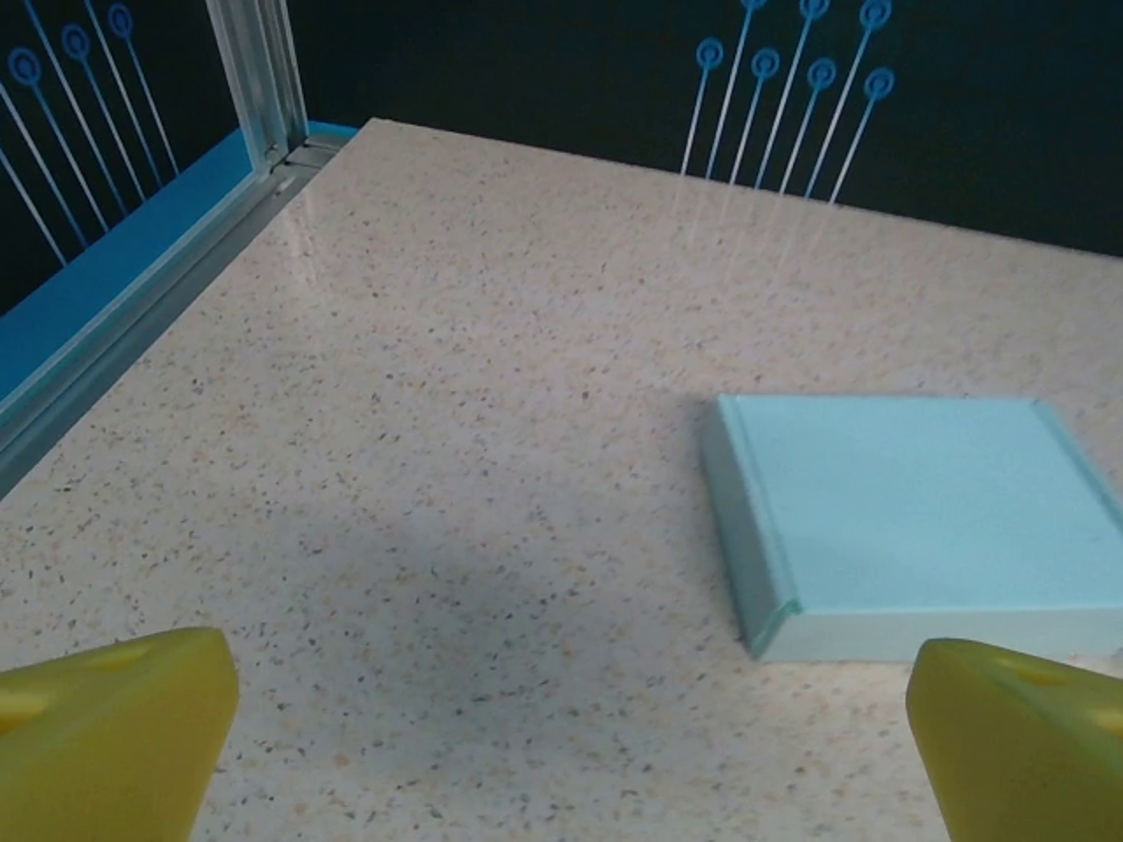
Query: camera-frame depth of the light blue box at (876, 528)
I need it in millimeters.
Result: 253
